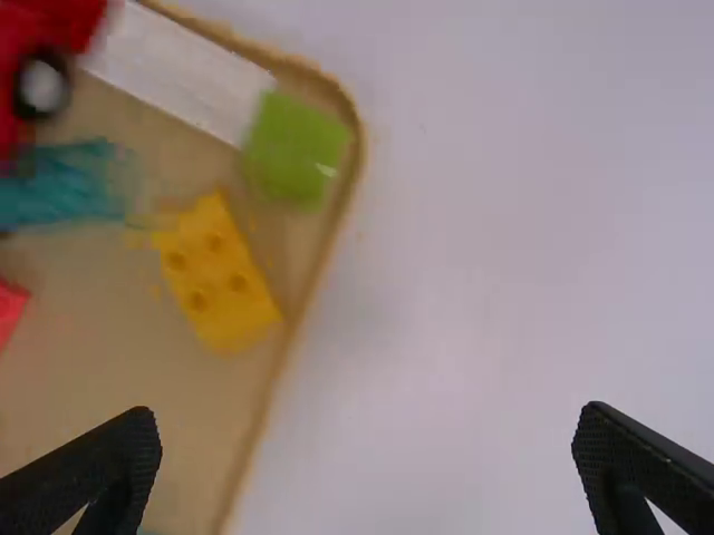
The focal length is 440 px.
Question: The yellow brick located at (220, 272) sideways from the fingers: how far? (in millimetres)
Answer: left: 55

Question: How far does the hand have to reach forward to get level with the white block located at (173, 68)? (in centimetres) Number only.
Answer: 11.3

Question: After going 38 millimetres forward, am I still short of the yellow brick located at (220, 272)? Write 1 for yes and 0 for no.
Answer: 1

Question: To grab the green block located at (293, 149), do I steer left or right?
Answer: left

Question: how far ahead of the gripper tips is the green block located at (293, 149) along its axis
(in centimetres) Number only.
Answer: 9.2

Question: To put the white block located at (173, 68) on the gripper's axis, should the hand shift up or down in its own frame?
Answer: up

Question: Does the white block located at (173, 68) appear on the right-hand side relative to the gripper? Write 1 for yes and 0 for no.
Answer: 0

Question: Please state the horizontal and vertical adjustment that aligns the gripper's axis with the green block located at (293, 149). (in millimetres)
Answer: left: 27, up: 43

